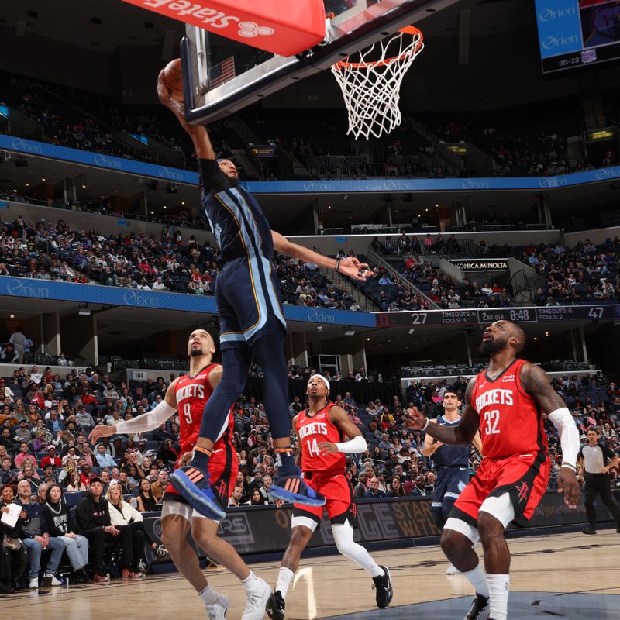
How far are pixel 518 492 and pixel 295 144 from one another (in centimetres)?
3918

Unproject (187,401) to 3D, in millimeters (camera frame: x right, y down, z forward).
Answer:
(-929, 699, 6324)

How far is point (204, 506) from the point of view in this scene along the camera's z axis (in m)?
5.09

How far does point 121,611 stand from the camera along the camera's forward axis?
754 cm

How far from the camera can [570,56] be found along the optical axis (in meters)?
38.8

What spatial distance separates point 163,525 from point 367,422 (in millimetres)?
22755

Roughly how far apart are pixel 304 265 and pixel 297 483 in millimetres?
32769

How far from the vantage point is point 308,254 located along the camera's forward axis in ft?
17.8

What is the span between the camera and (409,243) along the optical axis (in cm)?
4078

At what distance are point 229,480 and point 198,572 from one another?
2.28ft

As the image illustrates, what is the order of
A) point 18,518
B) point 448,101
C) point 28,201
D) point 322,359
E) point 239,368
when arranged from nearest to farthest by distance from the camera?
point 239,368
point 18,518
point 28,201
point 322,359
point 448,101

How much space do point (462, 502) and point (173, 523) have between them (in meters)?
2.05

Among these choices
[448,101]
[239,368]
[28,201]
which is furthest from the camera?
[448,101]

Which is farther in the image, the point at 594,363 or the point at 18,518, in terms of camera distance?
the point at 594,363

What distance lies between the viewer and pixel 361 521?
15.7 meters

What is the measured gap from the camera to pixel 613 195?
43906 millimetres

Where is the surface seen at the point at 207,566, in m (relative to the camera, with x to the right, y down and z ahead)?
(-1.71, 4.27, 13.84)

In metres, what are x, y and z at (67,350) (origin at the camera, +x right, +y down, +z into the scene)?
(-9.48, 1.59, 32.50)

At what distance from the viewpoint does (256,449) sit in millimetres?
19828

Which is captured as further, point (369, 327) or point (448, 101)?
point (448, 101)

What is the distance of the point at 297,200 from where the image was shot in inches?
1628

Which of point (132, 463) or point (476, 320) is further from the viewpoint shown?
point (476, 320)

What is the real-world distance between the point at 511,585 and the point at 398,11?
18.0 ft
